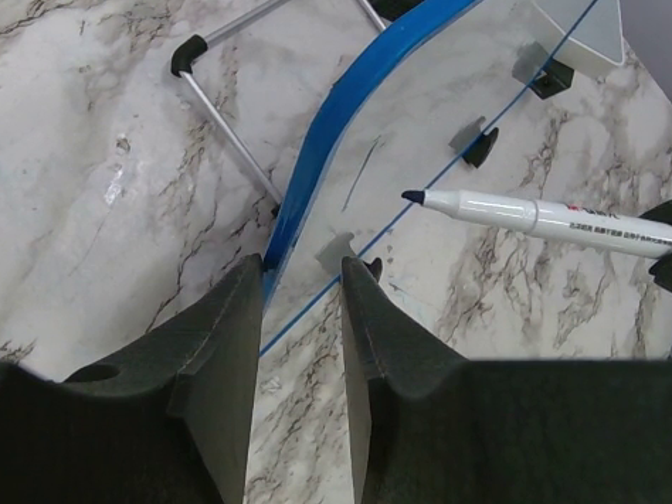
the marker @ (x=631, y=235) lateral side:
right
